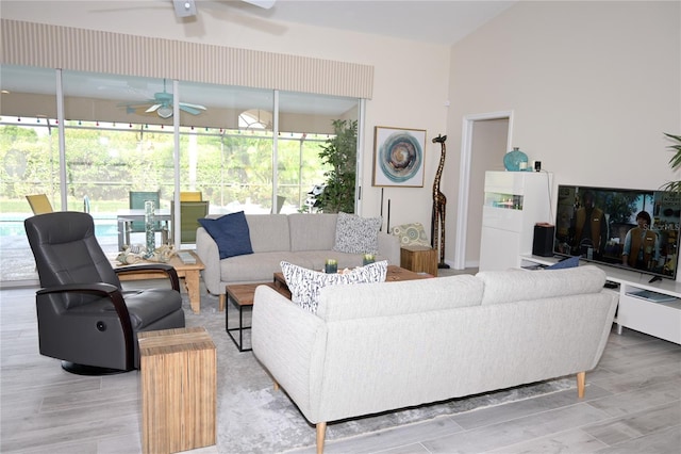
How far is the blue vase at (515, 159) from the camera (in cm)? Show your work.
Endpoints: (503, 159), (528, 159)
Actual size ≈ 29.5 cm
Size in pixels = 528 - 503 = 25 px
Focal length ≈ 500 px
Distance from the camera = focal length × actual size / size in pixels = 500 × 29.5 / 25 = 590.0 cm
